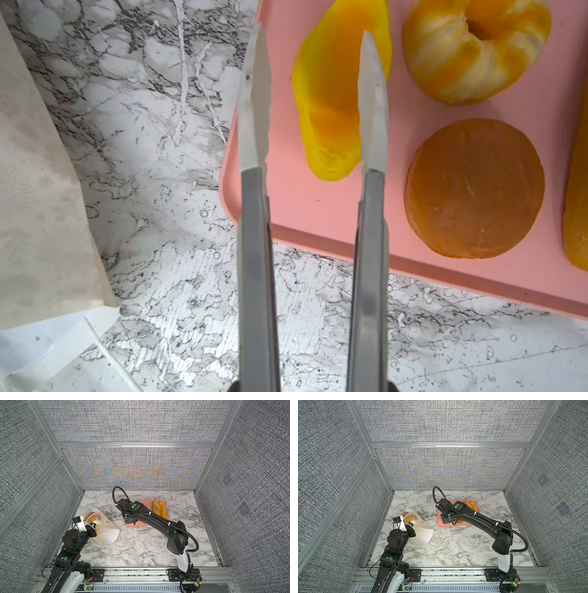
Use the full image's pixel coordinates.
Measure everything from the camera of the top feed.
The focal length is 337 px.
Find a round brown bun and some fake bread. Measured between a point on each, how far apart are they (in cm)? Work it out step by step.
Round brown bun: pixel (473, 189), depth ≈ 21.3 cm
Fake bread: pixel (475, 25), depth ≈ 22.9 cm
Gap across the image ≈ 10.6 cm
Depth gap = 22.9 − 21.3 = 1.6 cm
Straight-line distance = √(gap across the image² + depth gap²) = √(10.6² + 1.6²) = 10.7 cm
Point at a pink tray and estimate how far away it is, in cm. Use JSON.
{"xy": [525, 285], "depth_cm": 26.5}
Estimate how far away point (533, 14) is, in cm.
21.4
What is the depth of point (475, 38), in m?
0.21
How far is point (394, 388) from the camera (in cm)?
9.0
